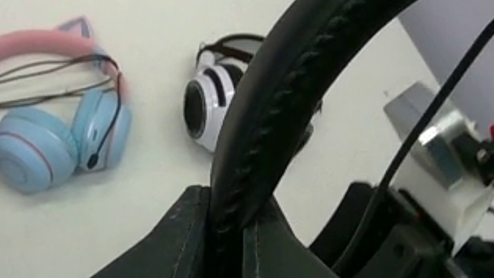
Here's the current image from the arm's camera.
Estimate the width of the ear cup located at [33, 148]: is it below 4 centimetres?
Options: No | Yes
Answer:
No
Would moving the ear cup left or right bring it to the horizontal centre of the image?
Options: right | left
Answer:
right
